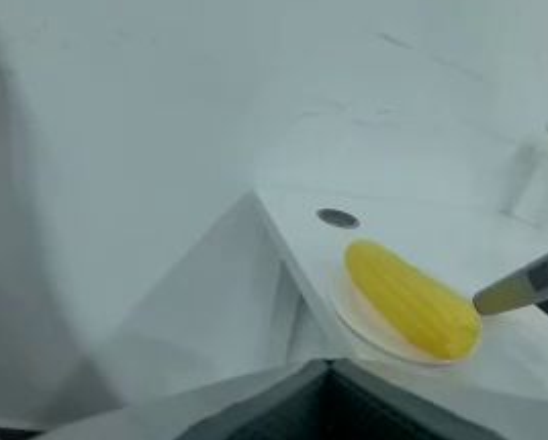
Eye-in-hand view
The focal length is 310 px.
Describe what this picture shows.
A yellow, corn-like object rests on a round white plate on a white surface, with a grey-tipped object touching it from the right and dark gripper parts at the bottom edge.
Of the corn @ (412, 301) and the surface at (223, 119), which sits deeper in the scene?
the surface at (223, 119)
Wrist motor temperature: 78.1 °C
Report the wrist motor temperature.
The wrist motor temperature is 78.1 °C.
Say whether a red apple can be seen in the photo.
No, there isn't one.
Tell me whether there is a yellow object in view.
Yes, there is a yellow object in view.
